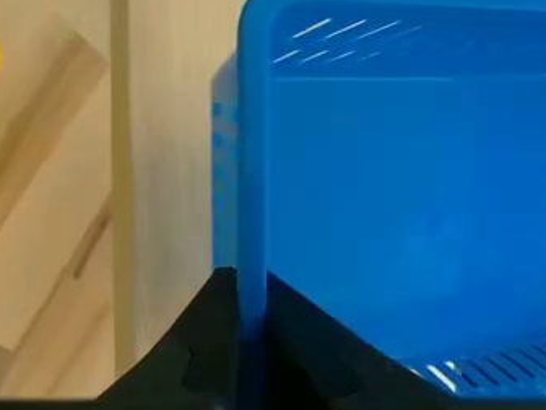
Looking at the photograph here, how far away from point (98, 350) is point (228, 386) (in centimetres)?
26.3

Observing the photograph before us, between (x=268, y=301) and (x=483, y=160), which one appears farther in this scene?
(x=483, y=160)

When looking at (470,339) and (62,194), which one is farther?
(62,194)

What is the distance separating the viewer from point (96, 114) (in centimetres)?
31.0

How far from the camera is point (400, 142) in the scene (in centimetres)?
18.3

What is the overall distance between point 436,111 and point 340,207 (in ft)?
0.153

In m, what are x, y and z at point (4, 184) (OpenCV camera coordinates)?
(-0.144, -0.011, 0.265)

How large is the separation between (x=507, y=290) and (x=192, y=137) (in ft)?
0.429

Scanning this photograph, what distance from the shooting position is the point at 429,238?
0.194 m

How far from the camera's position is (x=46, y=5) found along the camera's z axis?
29.1 centimetres

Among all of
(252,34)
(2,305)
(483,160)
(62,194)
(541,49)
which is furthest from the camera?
(62,194)

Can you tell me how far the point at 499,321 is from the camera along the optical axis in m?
0.212

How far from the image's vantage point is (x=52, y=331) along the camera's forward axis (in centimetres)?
27.8

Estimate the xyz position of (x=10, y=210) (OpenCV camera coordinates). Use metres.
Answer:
(-0.141, 0.003, 0.267)

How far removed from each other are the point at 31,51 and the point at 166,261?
0.189 m

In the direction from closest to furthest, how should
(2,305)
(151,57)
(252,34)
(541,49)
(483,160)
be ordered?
(252,34) < (541,49) < (151,57) < (483,160) < (2,305)

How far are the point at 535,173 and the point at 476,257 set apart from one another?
3.8 centimetres

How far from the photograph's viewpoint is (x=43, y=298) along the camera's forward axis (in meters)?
0.276

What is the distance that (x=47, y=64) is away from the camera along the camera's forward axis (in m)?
0.289

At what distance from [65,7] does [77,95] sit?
54 mm

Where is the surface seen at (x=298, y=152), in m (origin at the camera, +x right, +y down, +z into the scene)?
(0.007, -0.017, 0.169)

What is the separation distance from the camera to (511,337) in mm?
215

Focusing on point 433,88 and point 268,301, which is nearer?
point 268,301
